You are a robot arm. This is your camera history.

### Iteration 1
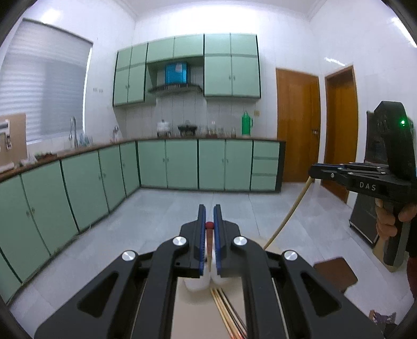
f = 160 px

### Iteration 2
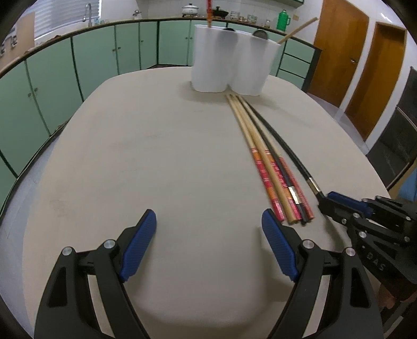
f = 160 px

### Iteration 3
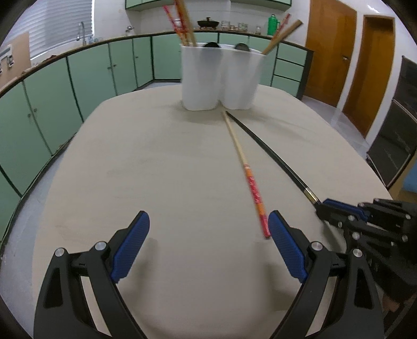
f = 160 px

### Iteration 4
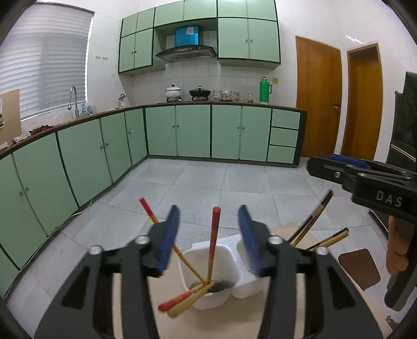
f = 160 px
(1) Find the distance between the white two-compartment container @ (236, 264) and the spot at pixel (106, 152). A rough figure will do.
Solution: about 163 cm
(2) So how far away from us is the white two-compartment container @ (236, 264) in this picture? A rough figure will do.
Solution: about 18 cm
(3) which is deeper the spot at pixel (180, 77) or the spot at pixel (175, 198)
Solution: the spot at pixel (180, 77)
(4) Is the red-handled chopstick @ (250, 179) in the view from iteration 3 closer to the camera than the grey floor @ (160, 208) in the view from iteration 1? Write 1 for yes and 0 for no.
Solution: 1
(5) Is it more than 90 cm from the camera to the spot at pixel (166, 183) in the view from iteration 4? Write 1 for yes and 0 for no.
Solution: 1
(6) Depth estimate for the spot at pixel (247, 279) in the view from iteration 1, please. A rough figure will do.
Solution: about 6 cm
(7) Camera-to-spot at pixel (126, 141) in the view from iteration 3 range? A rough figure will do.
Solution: about 22 cm
